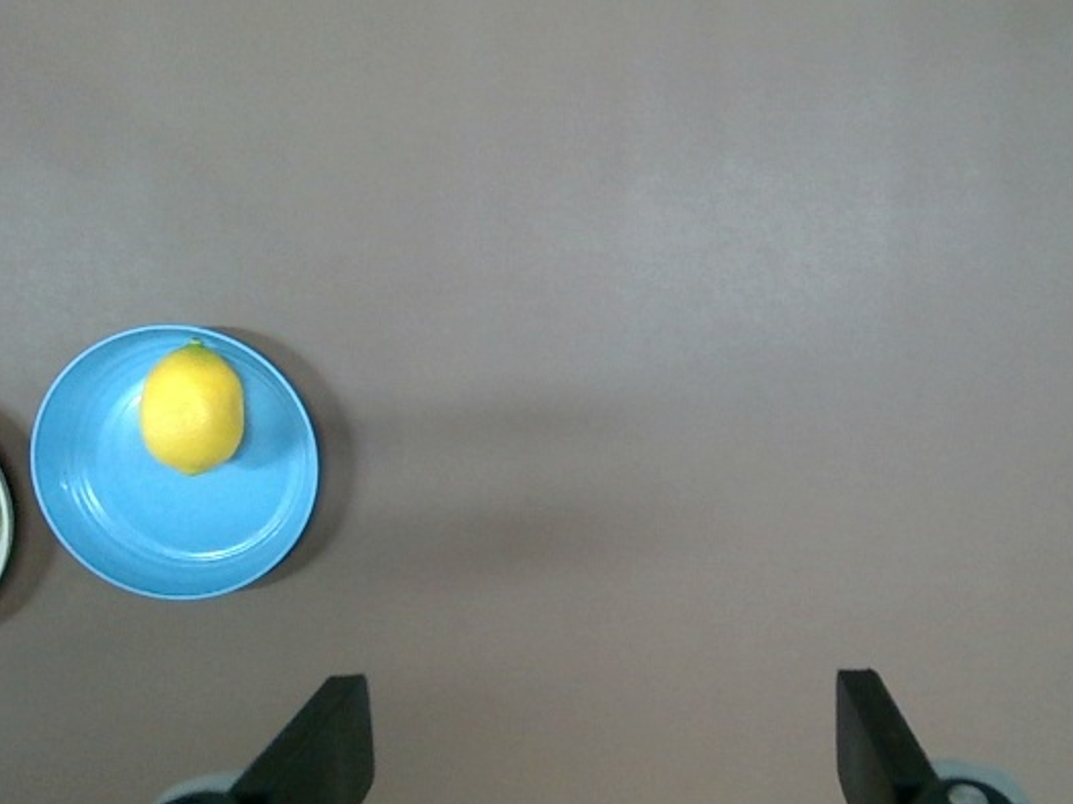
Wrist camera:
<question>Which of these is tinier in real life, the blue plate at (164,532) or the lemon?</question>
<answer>lemon</answer>
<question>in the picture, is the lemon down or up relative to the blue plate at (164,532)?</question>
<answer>up</answer>
